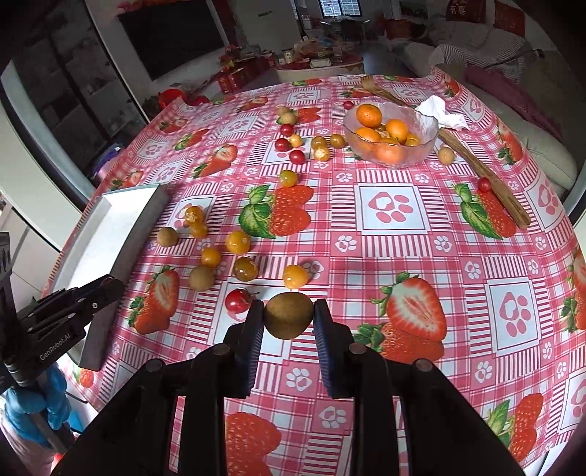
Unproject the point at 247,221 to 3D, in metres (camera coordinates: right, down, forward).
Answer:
(-0.045, -0.032, 0.250)

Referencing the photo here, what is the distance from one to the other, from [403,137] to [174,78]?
291.0 cm

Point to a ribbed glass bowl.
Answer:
[391, 134]

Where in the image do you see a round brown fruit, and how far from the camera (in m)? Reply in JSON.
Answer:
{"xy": [288, 319], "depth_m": 0.104}

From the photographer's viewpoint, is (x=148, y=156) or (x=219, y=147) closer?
(x=219, y=147)

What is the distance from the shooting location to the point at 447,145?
250 millimetres

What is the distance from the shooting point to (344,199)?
0.234 m

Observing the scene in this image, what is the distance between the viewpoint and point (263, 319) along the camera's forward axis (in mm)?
105

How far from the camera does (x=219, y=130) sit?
423 millimetres

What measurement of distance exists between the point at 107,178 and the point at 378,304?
0.560 meters

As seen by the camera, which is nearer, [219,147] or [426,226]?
[426,226]

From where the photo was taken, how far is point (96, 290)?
0.141m

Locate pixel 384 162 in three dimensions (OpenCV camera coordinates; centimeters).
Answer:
(11.1, -10.1, 22.9)

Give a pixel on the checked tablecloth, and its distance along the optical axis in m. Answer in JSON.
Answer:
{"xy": [396, 256], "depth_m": 0.185}

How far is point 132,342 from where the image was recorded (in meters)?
0.198

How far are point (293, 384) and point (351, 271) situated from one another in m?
0.105

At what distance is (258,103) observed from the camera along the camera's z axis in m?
0.458

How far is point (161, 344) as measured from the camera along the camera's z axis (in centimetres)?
19.1

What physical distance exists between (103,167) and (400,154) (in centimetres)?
158.0

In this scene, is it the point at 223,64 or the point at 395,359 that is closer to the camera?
the point at 395,359
